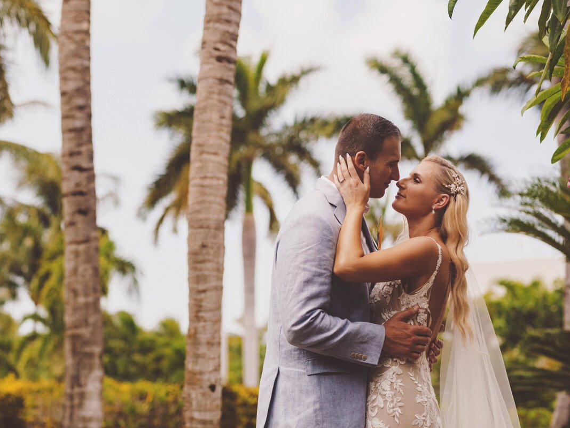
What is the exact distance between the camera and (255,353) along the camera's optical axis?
22976 millimetres

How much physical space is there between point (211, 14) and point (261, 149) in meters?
15.6

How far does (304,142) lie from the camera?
72.9 feet

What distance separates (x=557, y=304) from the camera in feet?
67.4

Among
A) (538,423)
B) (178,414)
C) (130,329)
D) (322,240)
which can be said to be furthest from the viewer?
(130,329)

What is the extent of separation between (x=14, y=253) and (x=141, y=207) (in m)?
8.23

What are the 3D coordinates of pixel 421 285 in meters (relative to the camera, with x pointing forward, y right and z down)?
(3.00, 0.58, 0.30)

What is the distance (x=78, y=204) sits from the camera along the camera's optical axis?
723 cm

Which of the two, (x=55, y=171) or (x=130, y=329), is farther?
(x=130, y=329)

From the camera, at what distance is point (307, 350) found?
2.78 m

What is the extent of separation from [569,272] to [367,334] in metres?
11.4

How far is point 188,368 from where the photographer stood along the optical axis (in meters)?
6.77

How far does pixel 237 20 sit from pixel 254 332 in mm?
17186

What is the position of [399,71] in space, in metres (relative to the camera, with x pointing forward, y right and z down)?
(21.29, 3.44, -4.28)

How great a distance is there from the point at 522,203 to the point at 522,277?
30.9 m

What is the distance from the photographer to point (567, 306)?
13103mm

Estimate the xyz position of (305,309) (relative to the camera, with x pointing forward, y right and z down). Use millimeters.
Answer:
(2636, 76, 354)

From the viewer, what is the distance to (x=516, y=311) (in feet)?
68.4

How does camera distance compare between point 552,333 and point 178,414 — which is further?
point 178,414

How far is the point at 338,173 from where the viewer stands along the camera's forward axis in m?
3.06

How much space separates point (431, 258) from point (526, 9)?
1.19 metres

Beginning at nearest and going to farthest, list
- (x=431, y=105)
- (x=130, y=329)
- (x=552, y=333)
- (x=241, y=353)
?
1. (x=552, y=333)
2. (x=431, y=105)
3. (x=130, y=329)
4. (x=241, y=353)

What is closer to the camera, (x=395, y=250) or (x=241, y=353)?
(x=395, y=250)
